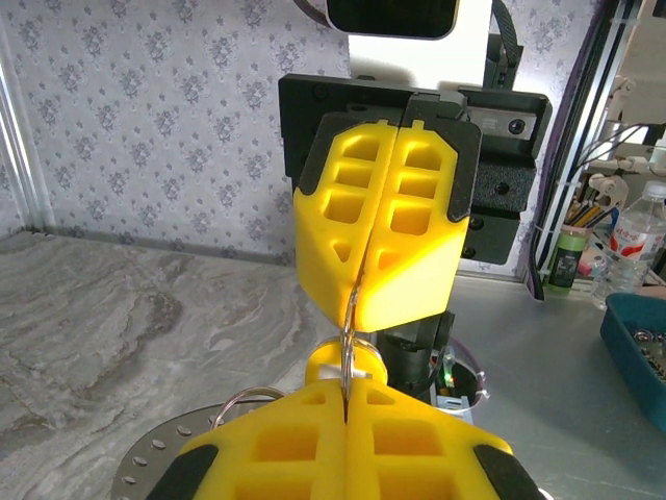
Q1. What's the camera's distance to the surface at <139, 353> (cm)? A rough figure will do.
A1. 54

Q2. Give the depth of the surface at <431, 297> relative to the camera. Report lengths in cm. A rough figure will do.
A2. 12

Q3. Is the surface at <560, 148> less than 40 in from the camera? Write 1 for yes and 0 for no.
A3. 1

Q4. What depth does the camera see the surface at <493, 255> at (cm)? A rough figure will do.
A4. 17

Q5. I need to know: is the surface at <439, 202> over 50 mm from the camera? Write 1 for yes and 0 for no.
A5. 1

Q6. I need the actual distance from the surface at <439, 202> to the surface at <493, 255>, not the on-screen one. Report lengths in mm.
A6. 72

